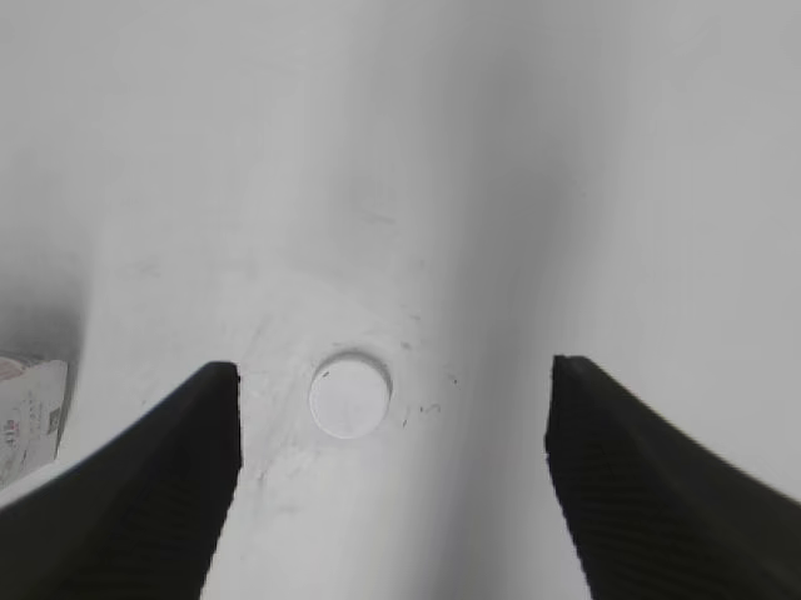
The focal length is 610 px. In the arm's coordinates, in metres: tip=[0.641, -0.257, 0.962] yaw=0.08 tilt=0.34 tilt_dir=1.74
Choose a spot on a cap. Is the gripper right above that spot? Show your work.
Cap: pixel (349, 394)
Where the gripper would land: (403, 298)
Gap right in the picture: about -0.027 m
Gap up in the picture: about -0.047 m
Picture right, in the arm's axes = (cos(yaw), sin(yaw)) = (cos(0.08), sin(0.08)) = (0.997, 0.080)
Picture up, in the arm's axes = (-sin(yaw), cos(yaw)) = (-0.080, 0.997)
Move = gap right * picture right + gap up * picture up = -0.027 * (0.997, 0.080) + (-0.047) * (-0.080, 0.997) = (-0.023, -0.049) m
Goal = tip + move = (0.641, -0.257) + (-0.023, -0.049) = (0.618, -0.306) m
Distance to move = sqrt((-0.023)^2 + (-0.049)^2) = 0.054 m
Lined up (within 0.02 m)? 0.054 >= 0.02, so no
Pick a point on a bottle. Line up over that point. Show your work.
Bottle: pixel (29, 411)
Where the gripper would land: (403, 298)
Gap right in the picture: about -0.161 m
Gap up in the picture: about -0.042 m
Picture right, in the arm's axes = (cos(yaw), sin(yaw)) = (cos(0.08), sin(0.08)) = (0.997, 0.080)
Picture up, in the arm's axes = (-sin(yaw), cos(yaw)) = (-0.080, 0.997)
Move = gap right * picture right + gap up * picture up = -0.161 * (0.997, 0.080) + (-0.042) * (-0.080, 0.997) = (-0.157, -0.055) m
Goal = tip + move = (0.641, -0.257) + (-0.157, -0.055) = (0.484, -0.312) m
Distance to move = sqrt((-0.157)^2 + (-0.055)^2) = 0.166 m
Lined up before the move (within 0.02 m)? 0.166 >= 0.02, so no
